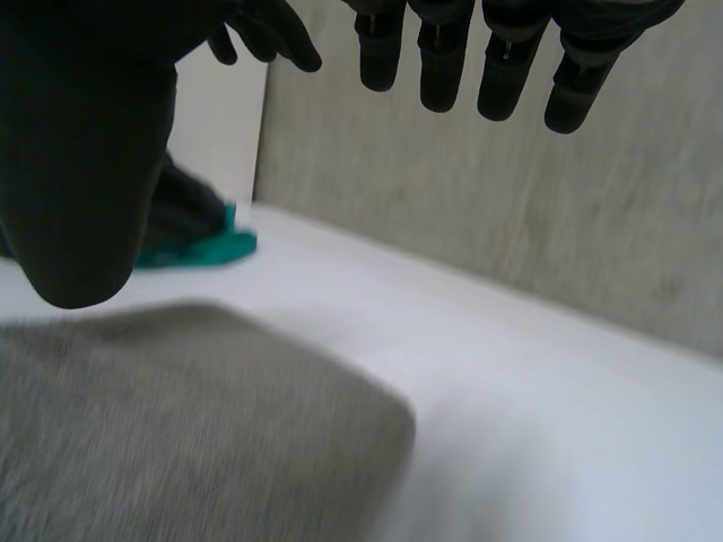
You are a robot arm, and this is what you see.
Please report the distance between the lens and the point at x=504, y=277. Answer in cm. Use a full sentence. The range from the camera to the point at x=504, y=277 is 69.0 cm.
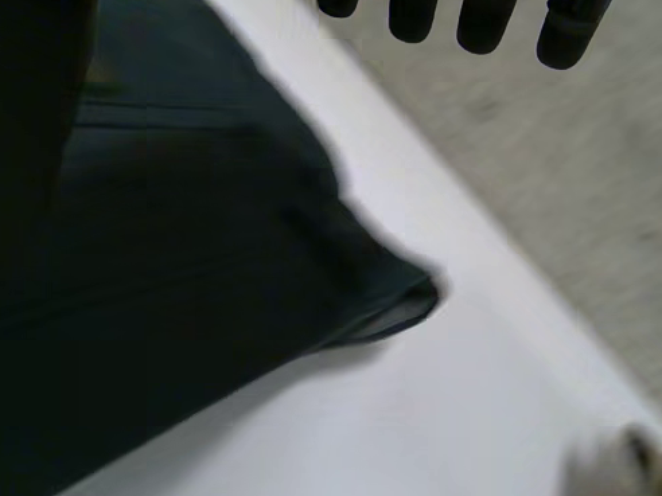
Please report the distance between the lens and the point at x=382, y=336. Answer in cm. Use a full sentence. The range from the camera to the point at x=382, y=336 is 27.6 cm.
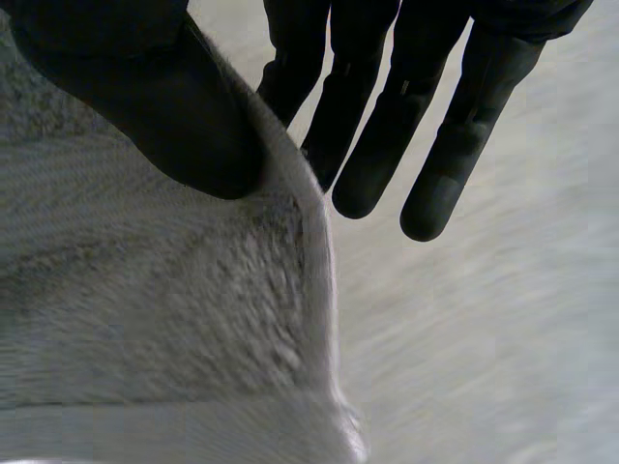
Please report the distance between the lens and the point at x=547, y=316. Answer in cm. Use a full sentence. The range from the camera to the point at x=547, y=316 is 76.6 cm.
